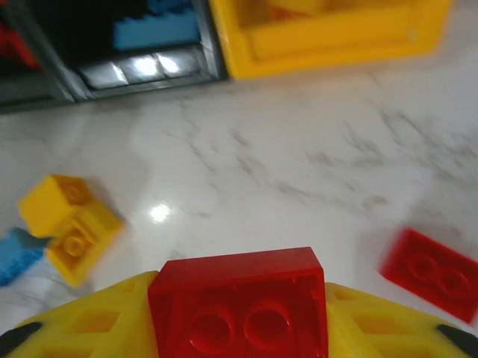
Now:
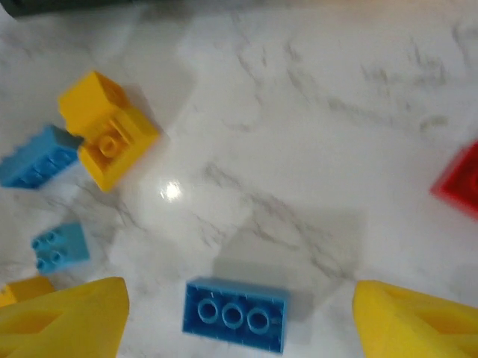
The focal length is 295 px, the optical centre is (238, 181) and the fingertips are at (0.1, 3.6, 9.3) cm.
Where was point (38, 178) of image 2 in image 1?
[8, 277]
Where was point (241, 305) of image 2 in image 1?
out of view
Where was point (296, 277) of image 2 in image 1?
out of view
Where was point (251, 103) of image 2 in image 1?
[207, 190]
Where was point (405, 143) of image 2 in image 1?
[351, 223]
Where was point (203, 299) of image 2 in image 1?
out of view
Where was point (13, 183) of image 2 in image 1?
out of view
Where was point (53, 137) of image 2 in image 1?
[18, 243]
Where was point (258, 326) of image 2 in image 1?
out of view
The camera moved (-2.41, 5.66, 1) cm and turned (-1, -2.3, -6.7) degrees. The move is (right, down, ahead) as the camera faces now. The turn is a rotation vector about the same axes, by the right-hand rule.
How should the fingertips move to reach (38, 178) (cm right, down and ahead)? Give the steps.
Match in image 1: (8, 277)
Lens distortion: small
With the camera's turn undone = (8, 277) rotated by (1, 2.3, 6.7) degrees = (19, 243)
Disparity in y = 243 − 178 = 65 px
Pixels from centre = 243 − 181 = 62 px
Depth = (focal length × move down − pixels from centre × move ahead) / disparity = (295 × 5.66 − 62 × 1) / 65 = (1669.7 − 62) / 65 = 1607.7 / 65 = 24.7 cm
Right of the camera ≈ -17.0 cm
Down from the camera ≈ -0.2 cm
Offset = (right, down, depth) − fingertips = (-17.0, -0.2, 24.7) − (0.1, 3.6, 9.3) = (-17.1, -3.8, 15.4) cm
Between the fingers? no
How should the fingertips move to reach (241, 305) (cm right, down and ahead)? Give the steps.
Match in image 1: out of view, so can't triangulate
Depth by eye ≈ 17.7 cm
Right of the camera = (x − centre x) × depth / focal length = (241 − 238) × 17.7 / 295 = 0.2 cm
Down from the camera = (y − centre y) × depth / focal length = (305 − 181) × 17.7 / 295 = 7.4 cm
Offset = (right, down, depth) − fingertips = (0.2, 7.4, 17.7) − (0.1, 3.6, 9.3) = (0.1, 3.8, 8.4) cm
Between the fingers? no
